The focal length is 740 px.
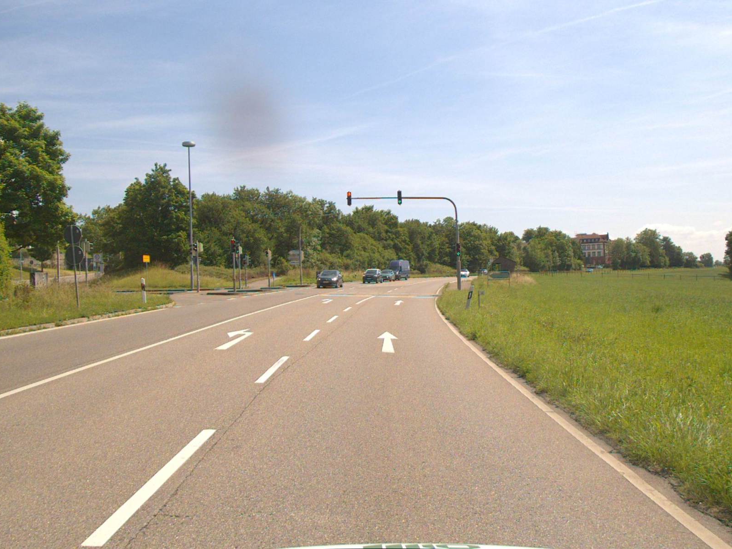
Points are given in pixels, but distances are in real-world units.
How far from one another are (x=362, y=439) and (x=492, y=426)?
146 centimetres

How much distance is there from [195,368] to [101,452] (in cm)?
517

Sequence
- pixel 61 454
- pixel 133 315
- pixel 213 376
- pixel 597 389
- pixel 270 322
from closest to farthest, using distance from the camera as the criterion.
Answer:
1. pixel 61 454
2. pixel 597 389
3. pixel 213 376
4. pixel 270 322
5. pixel 133 315

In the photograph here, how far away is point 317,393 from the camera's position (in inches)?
367

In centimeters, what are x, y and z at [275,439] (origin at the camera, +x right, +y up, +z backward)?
(-83, -145, -683)

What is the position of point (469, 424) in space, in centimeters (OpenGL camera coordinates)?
(106, -146, -755)

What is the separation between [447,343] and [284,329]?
491 cm

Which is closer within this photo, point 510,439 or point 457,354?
point 510,439

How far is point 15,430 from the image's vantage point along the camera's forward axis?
714cm

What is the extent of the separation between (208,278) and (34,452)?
7489 cm

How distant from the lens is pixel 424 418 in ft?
25.4

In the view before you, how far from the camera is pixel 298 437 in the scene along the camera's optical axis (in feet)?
22.7

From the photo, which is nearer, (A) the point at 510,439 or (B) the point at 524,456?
(B) the point at 524,456

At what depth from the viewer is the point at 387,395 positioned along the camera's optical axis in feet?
30.3

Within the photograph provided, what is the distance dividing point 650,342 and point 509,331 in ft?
10.0

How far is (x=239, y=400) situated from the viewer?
8.75 metres

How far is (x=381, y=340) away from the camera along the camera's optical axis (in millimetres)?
16697

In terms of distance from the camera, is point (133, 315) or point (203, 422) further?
point (133, 315)

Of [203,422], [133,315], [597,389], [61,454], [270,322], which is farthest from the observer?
[133,315]

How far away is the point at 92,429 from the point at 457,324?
609 inches

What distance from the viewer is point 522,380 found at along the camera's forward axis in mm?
10754

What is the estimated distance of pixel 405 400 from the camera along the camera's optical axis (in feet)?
29.1

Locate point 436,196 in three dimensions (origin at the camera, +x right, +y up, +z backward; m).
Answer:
(4.62, 4.86, -48.43)
